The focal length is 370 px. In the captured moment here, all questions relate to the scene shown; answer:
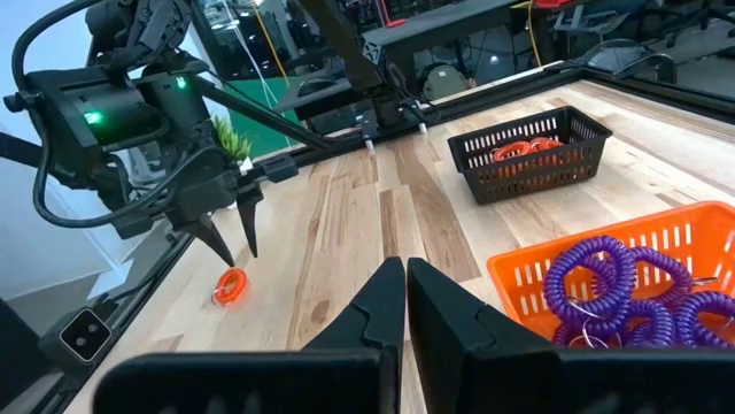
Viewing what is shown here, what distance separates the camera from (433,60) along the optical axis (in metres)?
2.977

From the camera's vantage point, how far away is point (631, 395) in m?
0.036

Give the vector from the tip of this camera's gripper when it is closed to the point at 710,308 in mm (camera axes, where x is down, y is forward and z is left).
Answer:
(39, 98, -178)

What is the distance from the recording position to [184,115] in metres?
0.346

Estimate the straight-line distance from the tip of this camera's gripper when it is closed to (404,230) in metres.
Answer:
0.328

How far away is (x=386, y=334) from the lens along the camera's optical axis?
0.204 feet

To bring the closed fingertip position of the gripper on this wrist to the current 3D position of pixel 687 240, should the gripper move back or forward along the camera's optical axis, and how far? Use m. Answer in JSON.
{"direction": "forward", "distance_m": 0.137}

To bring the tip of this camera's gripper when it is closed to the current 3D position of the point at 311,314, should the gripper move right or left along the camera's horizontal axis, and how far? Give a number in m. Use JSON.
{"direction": "left", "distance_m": 0.071}

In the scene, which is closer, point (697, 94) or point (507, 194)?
point (507, 194)

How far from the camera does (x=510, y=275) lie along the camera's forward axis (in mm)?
258

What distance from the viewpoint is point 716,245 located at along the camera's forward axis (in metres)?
0.239

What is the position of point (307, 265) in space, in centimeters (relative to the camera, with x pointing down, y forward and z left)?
(6.8, 43.7, 7.9)

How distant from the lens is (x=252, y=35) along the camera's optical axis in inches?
139.99

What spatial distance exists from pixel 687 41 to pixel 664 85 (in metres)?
3.341

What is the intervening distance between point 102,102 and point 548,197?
429 mm

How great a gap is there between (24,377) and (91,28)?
7.742 ft

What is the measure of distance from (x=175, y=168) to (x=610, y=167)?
45.4 cm

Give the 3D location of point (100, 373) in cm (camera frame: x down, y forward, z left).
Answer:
(17.1, 37.9, 28.2)

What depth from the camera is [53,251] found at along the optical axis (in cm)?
284.5

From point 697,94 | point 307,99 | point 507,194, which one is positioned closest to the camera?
point 507,194

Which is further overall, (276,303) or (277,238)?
(277,238)

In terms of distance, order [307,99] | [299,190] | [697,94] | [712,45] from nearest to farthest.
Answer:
[697,94] → [299,190] → [307,99] → [712,45]

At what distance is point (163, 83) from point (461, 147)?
1.120 feet

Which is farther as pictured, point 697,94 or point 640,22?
point 640,22

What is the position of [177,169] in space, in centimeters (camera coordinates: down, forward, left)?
(-3.3, 32.3, 17.2)

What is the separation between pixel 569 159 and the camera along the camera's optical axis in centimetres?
38.8

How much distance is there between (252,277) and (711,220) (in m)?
0.428
